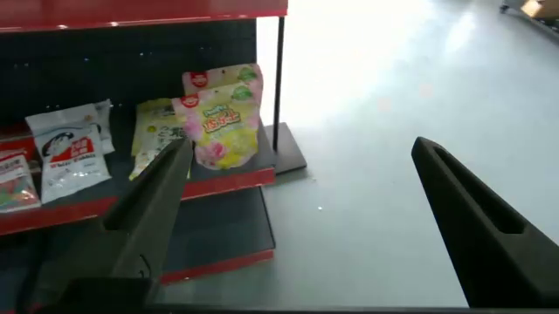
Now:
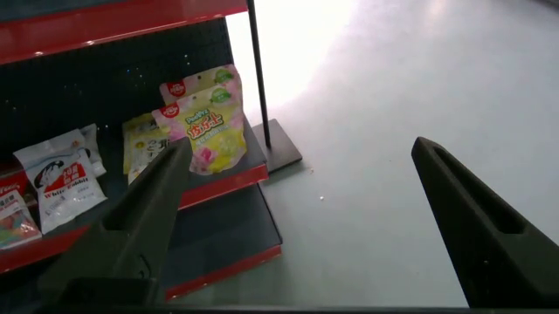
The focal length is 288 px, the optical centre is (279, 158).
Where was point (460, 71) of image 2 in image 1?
[476, 103]
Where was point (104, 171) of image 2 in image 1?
[112, 149]
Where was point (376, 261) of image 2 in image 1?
[366, 280]
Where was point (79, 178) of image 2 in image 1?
[86, 153]
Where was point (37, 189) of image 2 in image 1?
[44, 158]
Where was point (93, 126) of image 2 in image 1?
[108, 102]
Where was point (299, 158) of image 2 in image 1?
[303, 165]
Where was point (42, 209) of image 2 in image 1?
[45, 179]
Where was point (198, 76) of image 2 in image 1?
[222, 70]
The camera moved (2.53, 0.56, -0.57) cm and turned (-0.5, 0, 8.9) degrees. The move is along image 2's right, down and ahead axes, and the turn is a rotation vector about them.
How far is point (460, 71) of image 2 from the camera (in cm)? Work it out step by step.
Same point in image 1: (476, 103)
Lens distortion: small
Without the rotation = (476, 103) rotated by (0.5, 0, -8.9) degrees = (465, 70)
Disparity in x = 465 - 460 = 5 px, too small to triangulate
Estimated depth ≈ 170.3 cm
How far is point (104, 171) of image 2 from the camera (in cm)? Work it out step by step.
Same point in image 1: (112, 149)
Lens distortion: small
Without the rotation = (112, 149) rotated by (0.5, 0, -8.9) degrees = (112, 172)
Disparity in x = 112 - 104 = 8 px, too small to triangulate
Estimated depth ≈ 70.2 cm
